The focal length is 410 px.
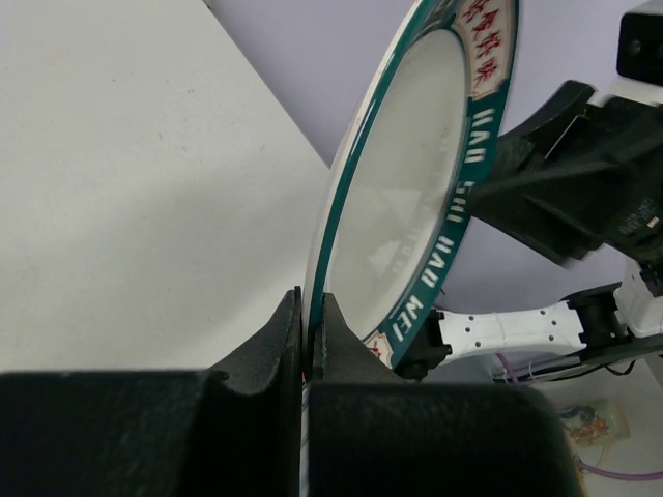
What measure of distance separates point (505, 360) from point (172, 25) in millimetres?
895

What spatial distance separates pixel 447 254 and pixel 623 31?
0.176 meters

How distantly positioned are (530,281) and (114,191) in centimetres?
68.7

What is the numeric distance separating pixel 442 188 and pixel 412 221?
35 millimetres

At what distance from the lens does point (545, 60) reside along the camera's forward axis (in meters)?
0.583

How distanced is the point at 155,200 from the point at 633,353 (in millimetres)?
645

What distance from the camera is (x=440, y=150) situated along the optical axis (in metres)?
0.235

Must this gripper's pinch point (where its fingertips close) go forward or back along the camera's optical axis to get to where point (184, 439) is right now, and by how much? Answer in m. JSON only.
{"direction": "back", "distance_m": 0.117}

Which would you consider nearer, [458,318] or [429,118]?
[429,118]

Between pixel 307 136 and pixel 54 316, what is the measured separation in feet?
1.944

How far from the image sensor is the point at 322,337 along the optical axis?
99 mm

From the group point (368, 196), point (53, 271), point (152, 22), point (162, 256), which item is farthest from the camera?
point (152, 22)

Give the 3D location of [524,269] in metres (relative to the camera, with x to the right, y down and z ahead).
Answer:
(0.352, 0.033, 0.729)

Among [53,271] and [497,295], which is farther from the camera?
[497,295]

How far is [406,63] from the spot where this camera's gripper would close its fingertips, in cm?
10.3

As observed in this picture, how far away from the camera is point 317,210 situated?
0.731 m

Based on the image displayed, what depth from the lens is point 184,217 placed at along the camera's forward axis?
552 mm

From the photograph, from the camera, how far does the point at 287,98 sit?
2.783 feet

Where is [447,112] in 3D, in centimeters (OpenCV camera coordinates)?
(6.3, -7.5, 21.7)

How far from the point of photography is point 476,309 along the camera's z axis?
818mm

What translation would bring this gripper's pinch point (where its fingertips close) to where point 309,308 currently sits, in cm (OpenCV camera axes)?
(0.0, -0.1, -3.2)

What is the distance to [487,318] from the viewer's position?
53.5cm

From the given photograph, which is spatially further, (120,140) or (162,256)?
(120,140)

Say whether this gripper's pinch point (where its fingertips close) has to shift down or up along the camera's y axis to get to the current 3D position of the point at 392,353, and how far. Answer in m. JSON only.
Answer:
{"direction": "down", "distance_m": 0.043}

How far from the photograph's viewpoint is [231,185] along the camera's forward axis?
2.084 ft

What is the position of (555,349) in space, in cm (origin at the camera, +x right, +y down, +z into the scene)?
(29.5, 12.9, 52.6)

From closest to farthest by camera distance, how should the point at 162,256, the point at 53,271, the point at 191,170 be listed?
1. the point at 53,271
2. the point at 162,256
3. the point at 191,170
